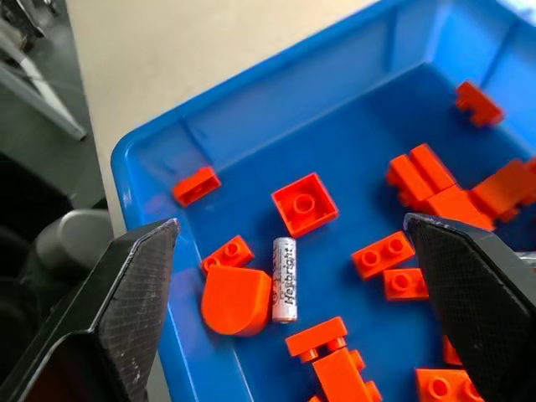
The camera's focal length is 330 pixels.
Q1. What is the longest measurement of the silver battery located at 283,301?
A1. 1.8 inches

Q2. gripper aperture needed for the silver battery located at 283,301?
A2. 0.5 inches

